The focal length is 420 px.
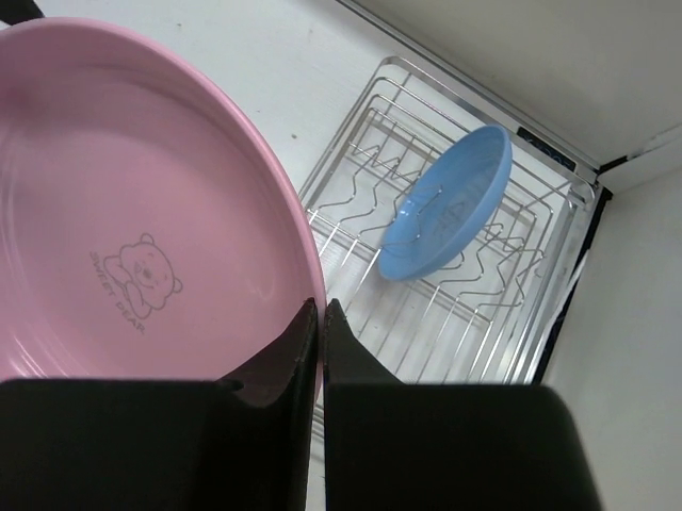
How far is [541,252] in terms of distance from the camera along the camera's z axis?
1.934ft

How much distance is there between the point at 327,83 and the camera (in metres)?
0.57

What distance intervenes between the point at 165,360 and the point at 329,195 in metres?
0.38

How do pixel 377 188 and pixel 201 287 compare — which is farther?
pixel 377 188

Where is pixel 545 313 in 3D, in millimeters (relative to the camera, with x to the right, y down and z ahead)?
(292, 74, 595)

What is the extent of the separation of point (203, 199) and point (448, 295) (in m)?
0.43

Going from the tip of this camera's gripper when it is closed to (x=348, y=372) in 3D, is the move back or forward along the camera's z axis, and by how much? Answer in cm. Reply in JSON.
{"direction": "back", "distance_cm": 6.7}

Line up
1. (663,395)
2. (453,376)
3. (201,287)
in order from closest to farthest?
(201,287) → (663,395) → (453,376)

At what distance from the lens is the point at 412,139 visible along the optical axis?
57.9cm

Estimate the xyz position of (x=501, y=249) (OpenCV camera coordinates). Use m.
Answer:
(0.224, -0.017, 0.582)

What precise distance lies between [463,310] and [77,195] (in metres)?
0.47

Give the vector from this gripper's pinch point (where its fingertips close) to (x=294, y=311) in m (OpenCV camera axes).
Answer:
(-0.012, 0.003, 0.018)

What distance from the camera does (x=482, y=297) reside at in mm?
565

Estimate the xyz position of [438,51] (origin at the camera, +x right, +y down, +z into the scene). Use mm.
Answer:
(144, -312, 614)

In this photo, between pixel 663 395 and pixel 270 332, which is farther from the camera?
pixel 663 395

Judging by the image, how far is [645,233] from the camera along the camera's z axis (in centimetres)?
57.1

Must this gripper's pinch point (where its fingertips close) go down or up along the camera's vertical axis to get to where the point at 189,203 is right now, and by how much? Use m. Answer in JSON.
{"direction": "up", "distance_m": 0.041}

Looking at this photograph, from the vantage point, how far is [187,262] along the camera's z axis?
18.3 cm

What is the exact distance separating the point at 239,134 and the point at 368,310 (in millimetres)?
400

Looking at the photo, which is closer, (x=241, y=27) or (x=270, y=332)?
(x=270, y=332)

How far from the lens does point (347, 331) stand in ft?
0.36

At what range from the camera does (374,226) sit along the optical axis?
548mm

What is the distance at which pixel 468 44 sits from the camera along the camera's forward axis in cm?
58.4

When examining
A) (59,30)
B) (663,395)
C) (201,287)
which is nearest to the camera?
(59,30)

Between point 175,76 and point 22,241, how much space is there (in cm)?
12.2

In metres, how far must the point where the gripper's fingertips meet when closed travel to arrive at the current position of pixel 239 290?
0.05

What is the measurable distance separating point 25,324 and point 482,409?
0.785 feet
